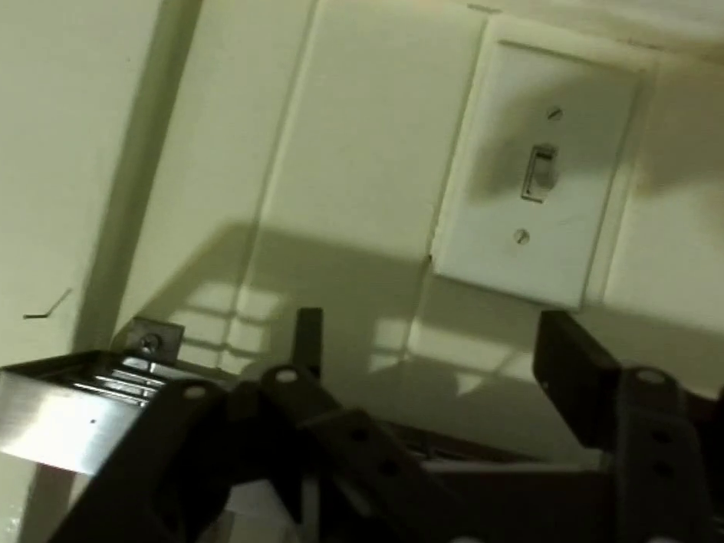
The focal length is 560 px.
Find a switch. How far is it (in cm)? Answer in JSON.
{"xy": [537, 172], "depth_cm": 26.3}
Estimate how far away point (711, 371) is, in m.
0.259
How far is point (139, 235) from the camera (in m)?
0.270
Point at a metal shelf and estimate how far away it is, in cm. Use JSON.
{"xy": [47, 419], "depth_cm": 17.5}
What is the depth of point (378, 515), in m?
0.076
